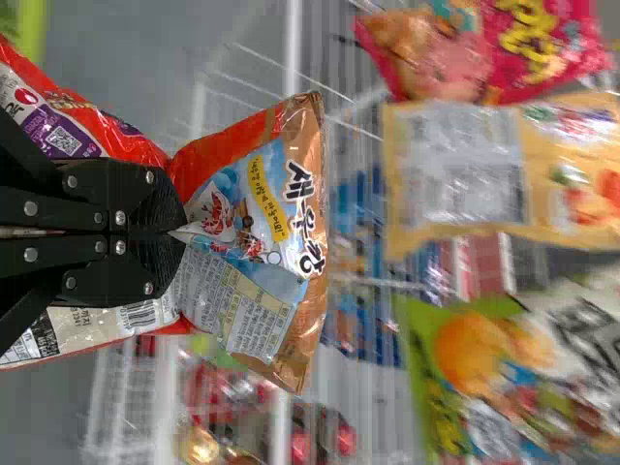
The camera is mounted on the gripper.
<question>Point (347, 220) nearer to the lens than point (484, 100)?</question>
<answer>nope</answer>
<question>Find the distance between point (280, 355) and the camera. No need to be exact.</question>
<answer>170 mm</answer>
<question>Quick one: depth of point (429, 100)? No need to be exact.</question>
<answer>410 mm</answer>
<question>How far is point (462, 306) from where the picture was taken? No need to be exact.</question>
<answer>381 mm</answer>
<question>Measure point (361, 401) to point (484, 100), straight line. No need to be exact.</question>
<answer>392 mm</answer>
